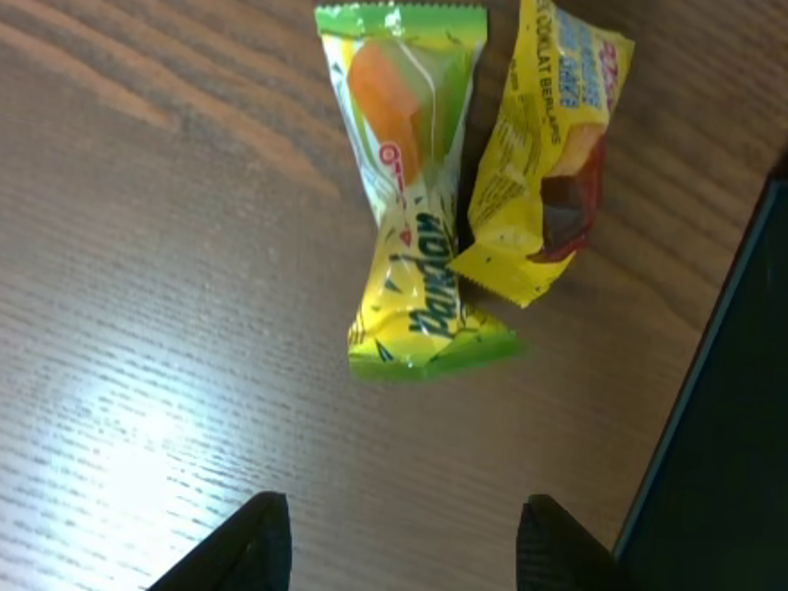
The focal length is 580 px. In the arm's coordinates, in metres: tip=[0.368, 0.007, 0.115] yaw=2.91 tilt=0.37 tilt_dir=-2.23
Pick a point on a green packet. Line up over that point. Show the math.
Green packet: at (411, 192)
Where the gripper would land: (345, 366)
Offset right in the picture ≈ 0.018 m
Offset up in the picture ≈ 0.061 m
Picture right, in the arm's axes = (cos(yaw), sin(yaw)) = (cos(2.91), sin(2.91)) = (-0.973, 0.230)
Picture up, in the arm's axes = (-sin(yaw), cos(yaw)) = (-0.230, -0.973)
Move = offset right × picture right + offset up × picture up = 0.018 × (-0.973, 0.230) + 0.061 × (-0.230, -0.973) = (-0.032, -0.055) m
Goal = tip + move = (0.368, 0.007) + (-0.032, -0.055) = (0.336, -0.048) m
Distance to move = √((-0.032)² + (-0.055)²) = 0.064 m
Lined up before moving (within 0.02 m)? 0.064 ≥ 0.02, so no
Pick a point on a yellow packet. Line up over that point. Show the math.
Yellow packet: at (548, 147)
Where the gripper would land: (345, 366)
Offset right in the picture ≈ 0.063 m
Offset up in the picture ≈ 0.077 m
Picture right, in the arm's axes = (cos(yaw), sin(yaw)) = (cos(2.91), sin(2.91)) = (-0.973, 0.230)
Picture up, in the arm's axes = (-sin(yaw), cos(yaw)) = (-0.230, -0.973)
Move = offset right × picture right + offset up × picture up = 0.063 × (-0.973, 0.230) + 0.077 × (-0.230, -0.973) = (-0.079, -0.060) m
Goal = tip + move = (0.368, 0.007) + (-0.079, -0.060) = (0.289, -0.053) m
Distance to move = √((-0.079)² + (-0.060)²) = 0.099 m
Lined up before moving (within 0.02 m)? 0.099 ≥ 0.02, so no
